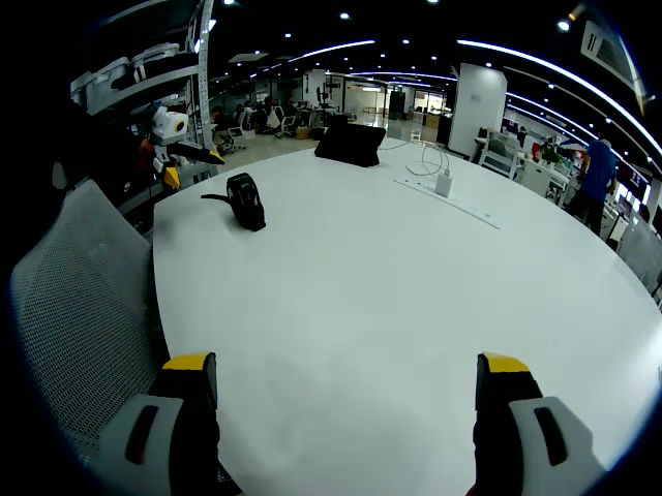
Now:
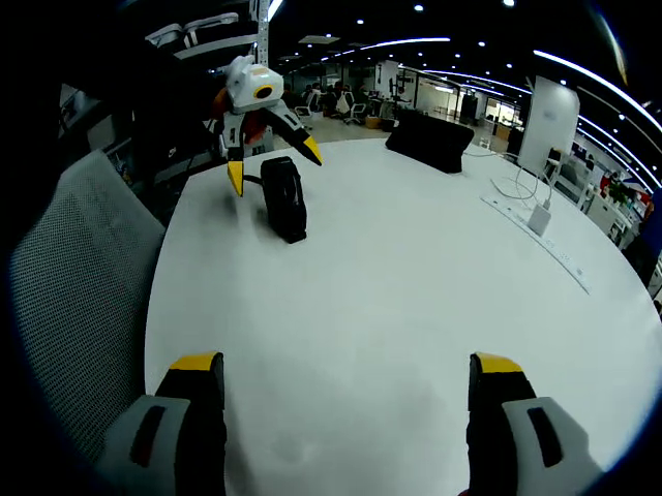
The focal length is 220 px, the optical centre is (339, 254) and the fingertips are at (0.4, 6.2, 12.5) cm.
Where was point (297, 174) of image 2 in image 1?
[254, 183]
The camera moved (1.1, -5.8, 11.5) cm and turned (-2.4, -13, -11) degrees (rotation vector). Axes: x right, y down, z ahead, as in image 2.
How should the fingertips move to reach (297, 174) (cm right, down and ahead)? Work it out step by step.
Same point in image 1: (254, 183)
Lens distortion: too large to triangulate
Depth by eye ~ 24.1 cm
Right of the camera ~ -4.9 cm
Down from the camera ~ -9.3 cm
Offset = (right, down, depth) - fingertips = (-4.9, -9.3, 24.1) - (0.4, 6.2, 12.5) = (-5.3, -15.5, 11.6) cm
Would closing now pinch that exact spot? no
